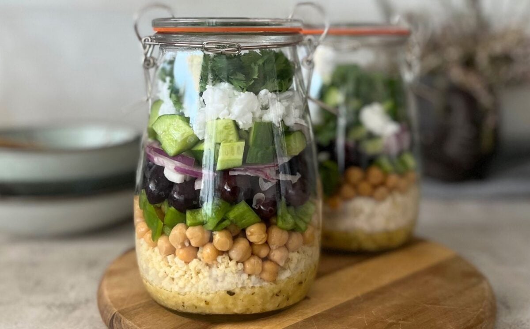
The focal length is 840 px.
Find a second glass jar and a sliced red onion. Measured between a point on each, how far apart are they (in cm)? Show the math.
Second glass jar: at (365, 138), depth ≈ 57.5 cm
Sliced red onion: at (174, 164), depth ≈ 46.8 cm
Offset across the image ≈ 12.0 cm
Depth offset = 57.5 - 46.8 = 10.7 cm
Straight-line distance = √(offset across the image² + depth offset²) = √(12.0² + 10.7²) = 16.1 cm
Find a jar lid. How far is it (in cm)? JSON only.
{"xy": [227, 24], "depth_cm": 45.5}
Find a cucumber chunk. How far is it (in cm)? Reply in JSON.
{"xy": [174, 134], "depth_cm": 46.6}
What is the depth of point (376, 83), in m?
0.582
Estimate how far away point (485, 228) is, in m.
0.703
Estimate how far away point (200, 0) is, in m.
0.786
